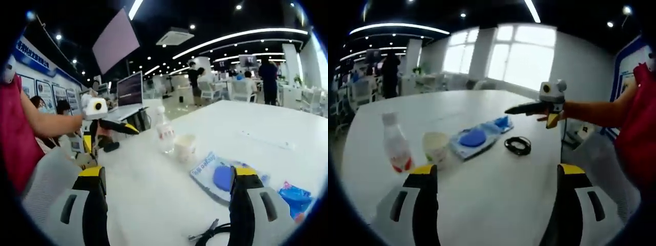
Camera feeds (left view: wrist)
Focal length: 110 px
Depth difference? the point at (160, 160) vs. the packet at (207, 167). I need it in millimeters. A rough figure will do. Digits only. 100
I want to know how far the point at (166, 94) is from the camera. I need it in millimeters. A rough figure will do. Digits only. 5440
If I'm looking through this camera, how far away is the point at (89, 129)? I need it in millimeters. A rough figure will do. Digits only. 234
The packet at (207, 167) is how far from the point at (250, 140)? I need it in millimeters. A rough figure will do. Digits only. 220
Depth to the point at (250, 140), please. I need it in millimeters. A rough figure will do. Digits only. 329
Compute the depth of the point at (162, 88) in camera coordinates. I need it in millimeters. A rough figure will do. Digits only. 5342
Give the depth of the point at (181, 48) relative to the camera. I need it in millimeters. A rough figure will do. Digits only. 4172
